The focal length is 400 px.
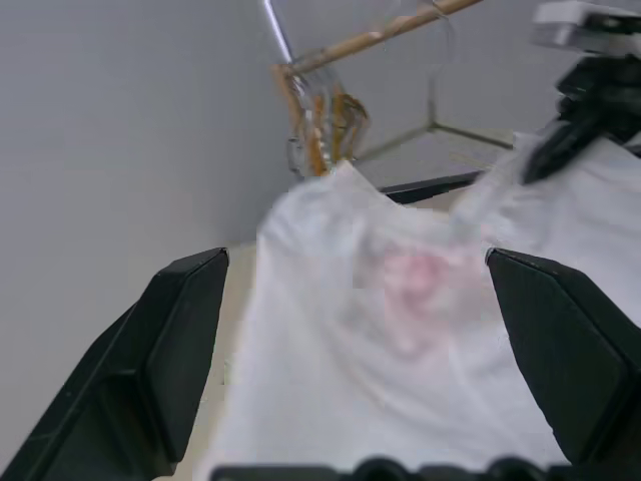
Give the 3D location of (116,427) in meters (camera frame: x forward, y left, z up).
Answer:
(0.060, 0.032, -0.029)

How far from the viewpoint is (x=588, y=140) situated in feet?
0.996

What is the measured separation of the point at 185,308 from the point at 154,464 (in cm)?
2.9

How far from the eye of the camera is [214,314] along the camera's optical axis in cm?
9.2

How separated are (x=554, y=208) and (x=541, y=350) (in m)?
0.273

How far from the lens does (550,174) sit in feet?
1.046

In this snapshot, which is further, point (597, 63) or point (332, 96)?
point (332, 96)

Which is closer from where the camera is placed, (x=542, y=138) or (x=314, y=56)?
(x=542, y=138)

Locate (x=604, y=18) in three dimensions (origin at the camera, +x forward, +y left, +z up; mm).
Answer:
(266, -194, 153)

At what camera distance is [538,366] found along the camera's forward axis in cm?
8.3

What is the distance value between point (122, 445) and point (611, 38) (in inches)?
14.24

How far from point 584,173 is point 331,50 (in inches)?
20.26

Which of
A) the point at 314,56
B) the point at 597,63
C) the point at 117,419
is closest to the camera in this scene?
the point at 117,419

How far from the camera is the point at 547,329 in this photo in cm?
7.9

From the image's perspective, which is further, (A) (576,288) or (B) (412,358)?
(B) (412,358)

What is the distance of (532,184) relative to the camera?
0.323 metres

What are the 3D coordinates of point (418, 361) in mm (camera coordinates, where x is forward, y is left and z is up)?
(312, -77, -96)

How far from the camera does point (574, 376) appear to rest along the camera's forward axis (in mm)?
71

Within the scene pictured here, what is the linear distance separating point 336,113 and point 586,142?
46.6 cm

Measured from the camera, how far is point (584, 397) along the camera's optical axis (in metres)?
0.069

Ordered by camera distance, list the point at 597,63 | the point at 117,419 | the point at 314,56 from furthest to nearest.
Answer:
the point at 314,56 → the point at 597,63 → the point at 117,419

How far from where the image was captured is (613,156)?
29.8cm

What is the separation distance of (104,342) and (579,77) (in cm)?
36.5
